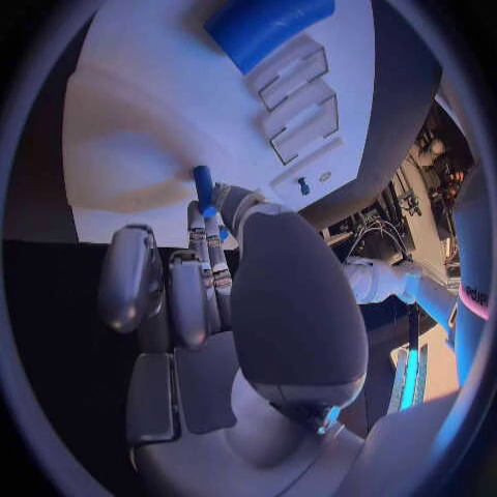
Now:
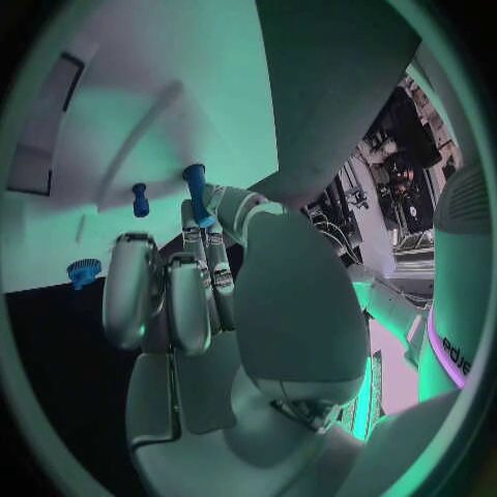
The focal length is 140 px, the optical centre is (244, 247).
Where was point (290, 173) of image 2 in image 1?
[360, 180]
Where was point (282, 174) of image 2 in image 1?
[356, 181]
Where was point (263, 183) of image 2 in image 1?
[344, 187]
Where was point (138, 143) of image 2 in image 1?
[314, 157]
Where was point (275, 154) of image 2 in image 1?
[356, 168]
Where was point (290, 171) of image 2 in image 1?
[360, 178]
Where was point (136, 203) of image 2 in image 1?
[302, 186]
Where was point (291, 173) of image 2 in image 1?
[360, 180]
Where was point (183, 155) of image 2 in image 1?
[324, 167]
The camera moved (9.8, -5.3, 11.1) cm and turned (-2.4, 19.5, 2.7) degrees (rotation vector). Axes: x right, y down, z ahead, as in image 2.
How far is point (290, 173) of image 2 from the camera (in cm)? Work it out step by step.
Match in image 1: (360, 180)
Lens distortion: too large to triangulate
Estimated depth ≈ 22.7 cm
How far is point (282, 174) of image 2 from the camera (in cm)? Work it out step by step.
Match in image 1: (356, 181)
Lens distortion: too large to triangulate
Estimated depth ≈ 21.9 cm
